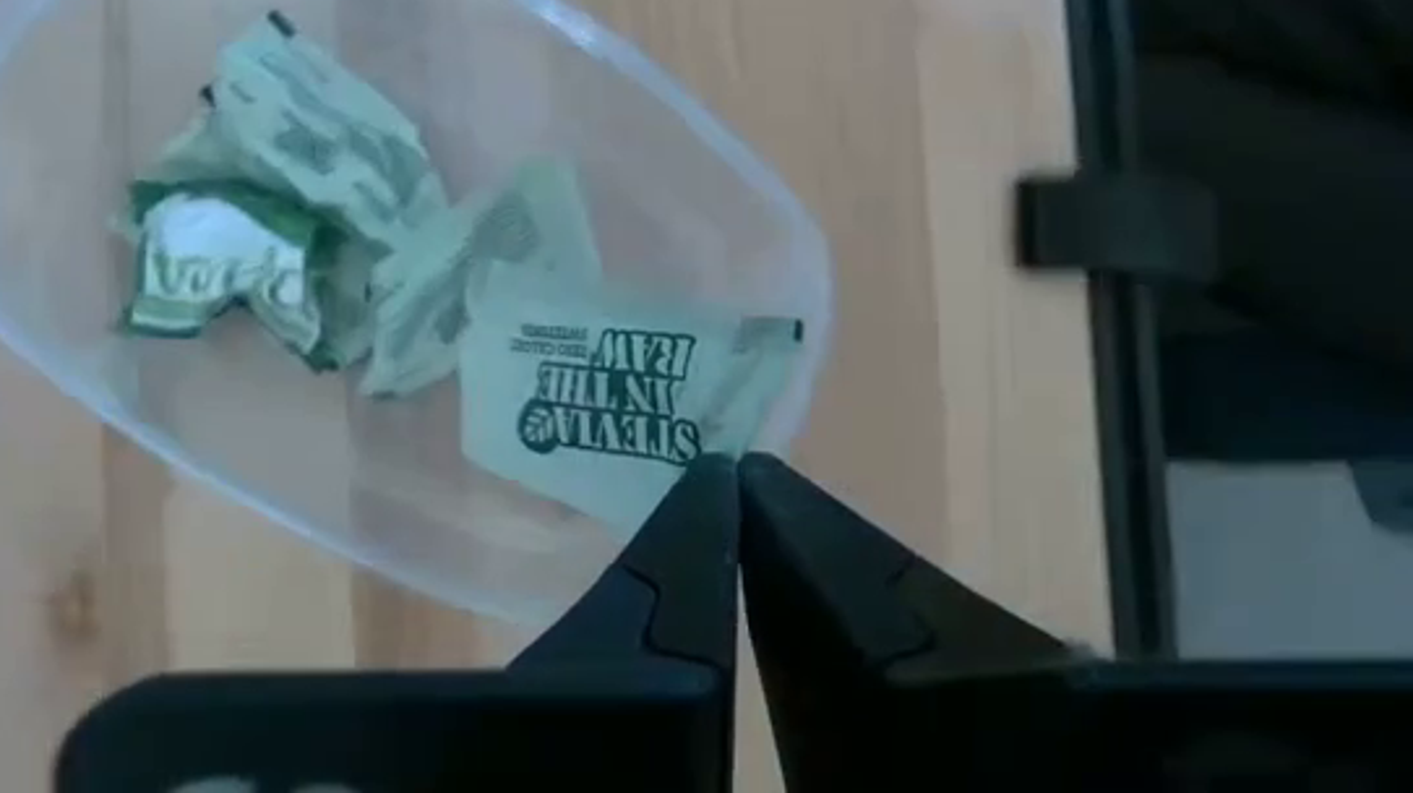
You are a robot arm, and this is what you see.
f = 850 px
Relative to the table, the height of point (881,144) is 0 centimetres.
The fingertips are 9 centimetres off the table.
